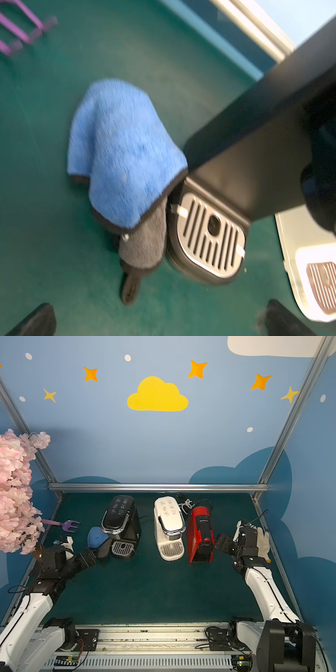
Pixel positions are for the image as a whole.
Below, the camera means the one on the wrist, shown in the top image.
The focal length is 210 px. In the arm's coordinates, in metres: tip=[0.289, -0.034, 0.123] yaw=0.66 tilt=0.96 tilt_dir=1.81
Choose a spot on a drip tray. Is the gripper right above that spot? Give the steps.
Drip tray: pixel (211, 245)
Where the gripper would land: (96, 278)
Offset right in the image ≈ 0.114 m
Offset up in the image ≈ 0.028 m
Image right, in the arm's axes = (cos(yaw), sin(yaw)) = (cos(0.66), sin(0.66)) = (0.790, 0.613)
Image up, in the arm's axes = (-sin(yaw), cos(yaw)) = (-0.613, 0.790)
Move = offset right * image right + offset up * image up = 0.114 * (0.790, 0.613) + 0.028 * (-0.613, 0.790) = (0.073, 0.092) m
Target = tip + move = (0.289, -0.034) + (0.073, 0.092) = (0.362, 0.058) m
Length of the move = sqrt(0.073^2 + 0.092^2) = 0.117 m
Lined up (within 0.02 m)? 0.117 >= 0.02, so no
